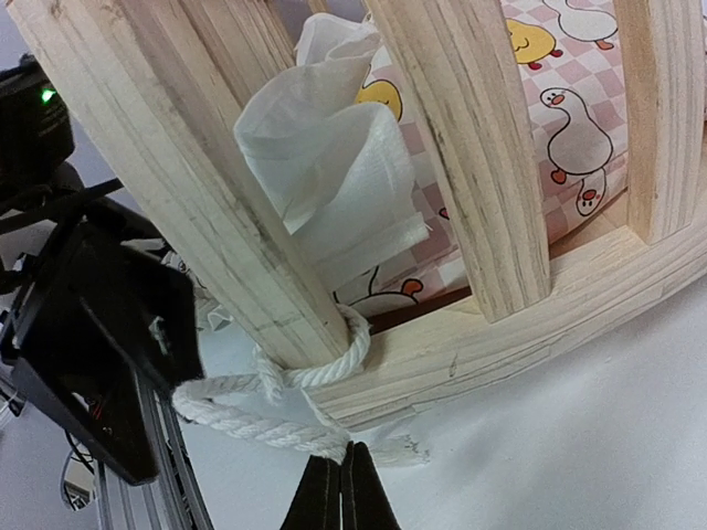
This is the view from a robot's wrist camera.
Measured from the camera, the surface at <382, 299> is 152 mm away.
Measured from the camera, the surface at <64, 451> is 337 mm away.
Between the surface at <487, 289> and the surface at <455, 76>, the object deeper in the scene is the surface at <487, 289>.
The photo places the surface at <82, 464> at a depth of 311 mm.
The camera depth at the surface at <324, 360> is 123 mm.
The z-distance from the camera to the surface at <280, 314> is 108 mm.
